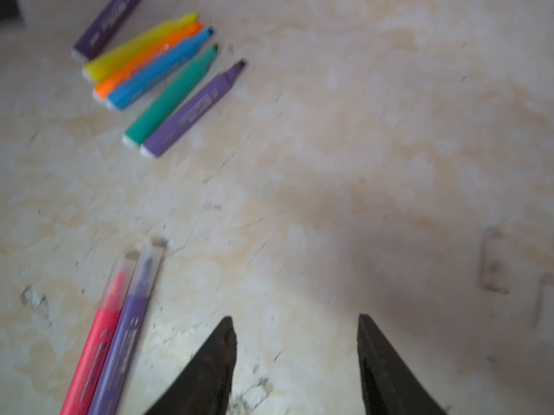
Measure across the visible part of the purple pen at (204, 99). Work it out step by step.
True size ~ 12.6 cm
Opposite edges: (144, 155), (245, 61)
Apparent size = sqrt((245 - 144)**2 + (155 - 61)**2) = 138 px
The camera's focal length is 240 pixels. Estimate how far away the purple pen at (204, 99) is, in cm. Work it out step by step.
Distance = focal length * true size / apparent size = 240 * 12.6 / 138 = 21.9 cm
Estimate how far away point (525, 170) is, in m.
0.200
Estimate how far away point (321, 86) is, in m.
0.231
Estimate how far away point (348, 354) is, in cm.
17.6
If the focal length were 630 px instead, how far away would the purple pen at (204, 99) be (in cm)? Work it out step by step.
Distance = focal length * true size / apparent size = 630 * 12.6 / 138 = 57.5 cm
